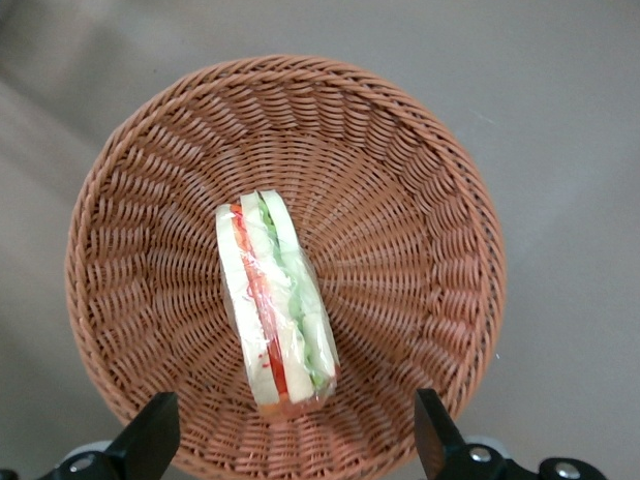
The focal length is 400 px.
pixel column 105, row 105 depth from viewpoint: 322 mm.
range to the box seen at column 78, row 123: Not in view.
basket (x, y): column 424, row 202
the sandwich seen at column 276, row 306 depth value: 226 mm.
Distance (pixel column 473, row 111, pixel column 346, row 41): 111 mm.
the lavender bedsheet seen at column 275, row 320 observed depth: Lavender bedsheet not found.
